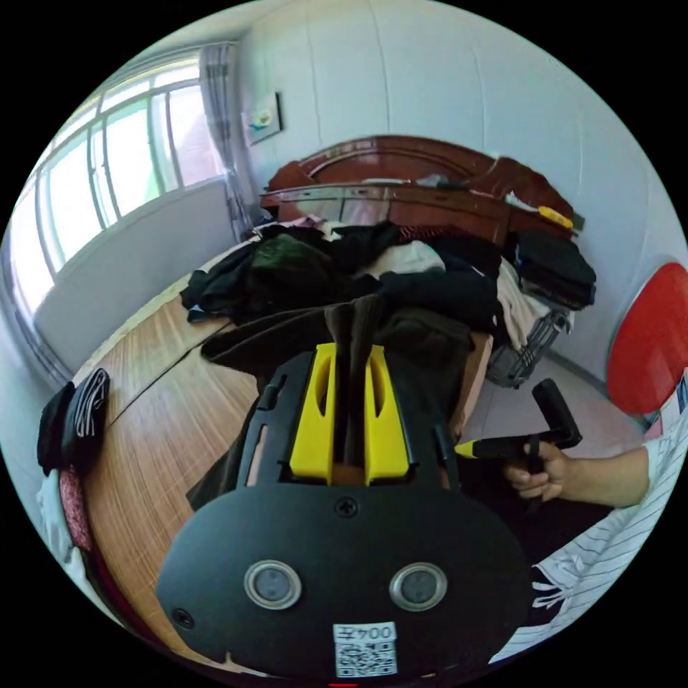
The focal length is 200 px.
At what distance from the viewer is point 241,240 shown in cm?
195.7

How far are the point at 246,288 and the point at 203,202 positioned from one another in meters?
1.933

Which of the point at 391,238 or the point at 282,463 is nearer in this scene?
the point at 282,463

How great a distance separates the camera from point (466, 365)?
18.02 inches

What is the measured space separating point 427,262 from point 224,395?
2.377ft

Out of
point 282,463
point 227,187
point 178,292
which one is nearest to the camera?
point 282,463

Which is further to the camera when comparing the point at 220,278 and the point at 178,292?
the point at 178,292

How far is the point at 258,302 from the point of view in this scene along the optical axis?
2.199 ft

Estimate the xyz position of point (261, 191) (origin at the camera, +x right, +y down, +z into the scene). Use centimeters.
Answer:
(-95.6, -178.1, 172.1)

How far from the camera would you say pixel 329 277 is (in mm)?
586

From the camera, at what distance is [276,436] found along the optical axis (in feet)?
0.229

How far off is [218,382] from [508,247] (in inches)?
51.12

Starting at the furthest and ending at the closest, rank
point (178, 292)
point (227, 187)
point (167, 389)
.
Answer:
point (227, 187) > point (178, 292) > point (167, 389)

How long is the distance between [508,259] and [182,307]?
5.233ft

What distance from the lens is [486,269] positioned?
2.002 feet

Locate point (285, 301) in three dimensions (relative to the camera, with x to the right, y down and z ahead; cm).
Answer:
(-20.3, -16.6, 64.3)

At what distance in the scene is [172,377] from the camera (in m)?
0.525

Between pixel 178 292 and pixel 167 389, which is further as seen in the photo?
pixel 178 292

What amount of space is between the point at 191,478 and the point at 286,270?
59.0cm

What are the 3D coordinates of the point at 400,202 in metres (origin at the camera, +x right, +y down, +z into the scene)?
(0.303, -0.843, 0.943)

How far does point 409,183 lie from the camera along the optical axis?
873mm

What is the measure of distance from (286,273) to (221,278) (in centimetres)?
36.6

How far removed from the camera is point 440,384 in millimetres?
396
